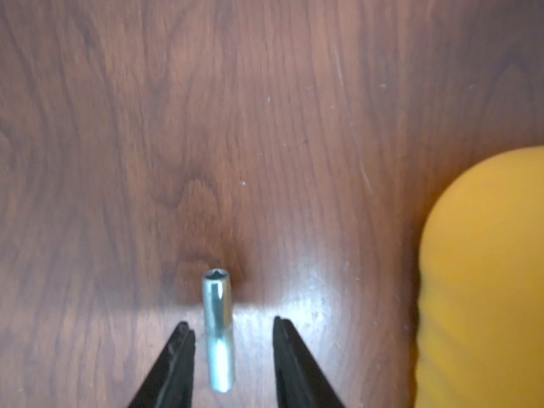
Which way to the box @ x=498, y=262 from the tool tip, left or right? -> From what I can see, right.
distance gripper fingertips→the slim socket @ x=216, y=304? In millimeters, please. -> It's 16 mm.
